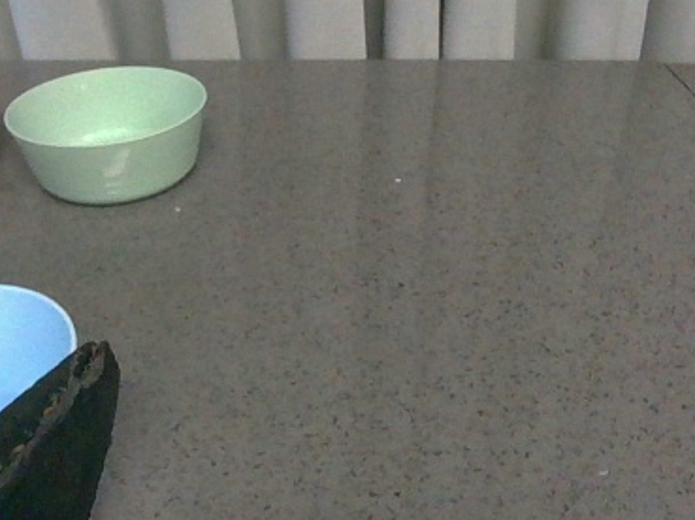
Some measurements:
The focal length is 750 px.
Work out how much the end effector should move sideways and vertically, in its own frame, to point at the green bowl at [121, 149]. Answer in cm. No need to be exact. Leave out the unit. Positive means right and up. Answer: -13, -12
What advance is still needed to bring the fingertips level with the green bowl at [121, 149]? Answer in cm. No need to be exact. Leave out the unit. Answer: 29
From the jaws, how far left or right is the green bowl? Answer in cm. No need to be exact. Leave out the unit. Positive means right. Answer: -13
